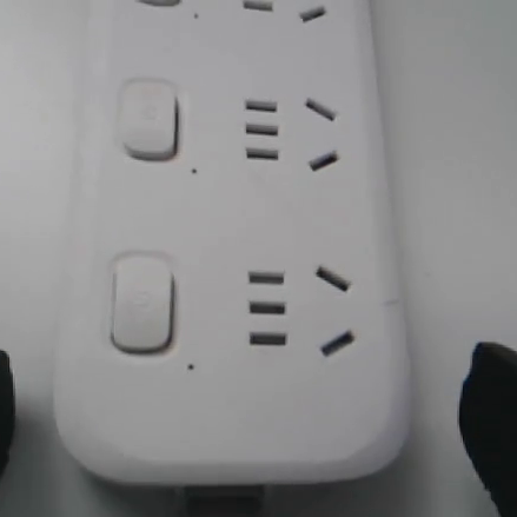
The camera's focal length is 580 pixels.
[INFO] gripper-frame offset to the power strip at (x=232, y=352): Left 2 millimetres, then up 15 millimetres, then back 2 millimetres.
